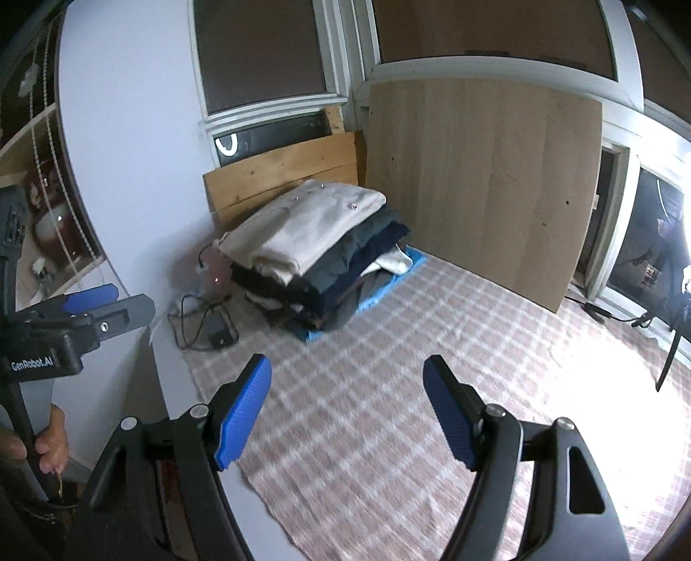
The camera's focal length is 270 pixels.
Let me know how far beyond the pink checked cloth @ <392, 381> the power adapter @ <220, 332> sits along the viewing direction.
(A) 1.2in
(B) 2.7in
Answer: B
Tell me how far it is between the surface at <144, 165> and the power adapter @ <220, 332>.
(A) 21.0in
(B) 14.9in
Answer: B
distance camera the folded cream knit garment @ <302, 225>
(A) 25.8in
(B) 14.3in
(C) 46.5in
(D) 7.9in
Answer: B
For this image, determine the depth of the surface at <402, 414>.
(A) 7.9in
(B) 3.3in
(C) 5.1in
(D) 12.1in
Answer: D
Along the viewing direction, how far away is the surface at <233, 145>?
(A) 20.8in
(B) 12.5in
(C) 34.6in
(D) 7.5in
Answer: A
